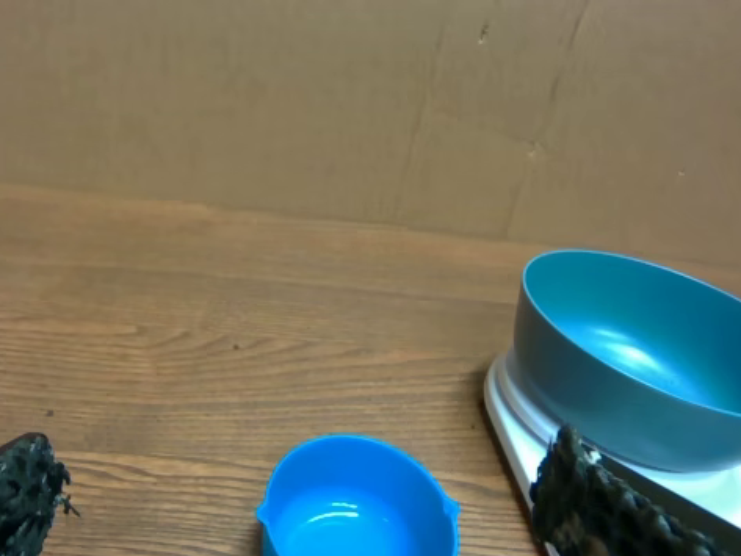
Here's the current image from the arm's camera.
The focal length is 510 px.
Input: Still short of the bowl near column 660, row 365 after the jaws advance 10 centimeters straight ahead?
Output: Yes
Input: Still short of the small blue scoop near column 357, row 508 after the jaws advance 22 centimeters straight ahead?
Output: No
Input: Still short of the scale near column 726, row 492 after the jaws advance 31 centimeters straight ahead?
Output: No
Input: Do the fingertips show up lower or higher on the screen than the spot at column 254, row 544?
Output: Higher
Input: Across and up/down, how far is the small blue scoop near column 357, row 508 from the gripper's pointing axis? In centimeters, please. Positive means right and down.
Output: [3, 15]
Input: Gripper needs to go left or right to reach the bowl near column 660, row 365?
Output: right
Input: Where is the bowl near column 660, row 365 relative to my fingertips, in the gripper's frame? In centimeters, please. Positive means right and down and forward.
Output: [25, 14, 23]
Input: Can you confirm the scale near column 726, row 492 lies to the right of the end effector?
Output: Yes
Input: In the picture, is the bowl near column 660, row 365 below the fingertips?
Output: No
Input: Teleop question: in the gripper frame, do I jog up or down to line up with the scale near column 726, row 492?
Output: down
